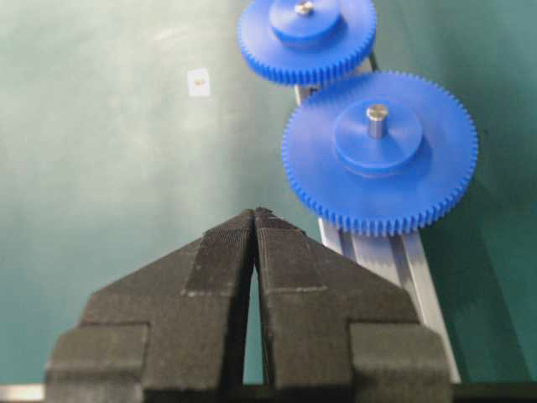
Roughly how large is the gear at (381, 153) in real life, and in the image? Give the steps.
Real span ≈ 11.9 cm
Edges: (290, 184), (472, 124)
Span in the image = sqrt((472 - 290)^2 + (184 - 124)^2) = 192 px
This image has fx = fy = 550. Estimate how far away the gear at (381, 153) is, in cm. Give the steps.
Depth = focal length * real span / span in the image = 550 * 11.9 / 192 = 34.1 cm
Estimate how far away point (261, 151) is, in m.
0.41
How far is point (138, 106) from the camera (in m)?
0.46
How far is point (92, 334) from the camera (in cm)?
7.9
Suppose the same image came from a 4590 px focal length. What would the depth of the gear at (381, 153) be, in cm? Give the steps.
Depth = focal length * real span / span in the image = 4590 * 11.9 / 192 = 284.5 cm
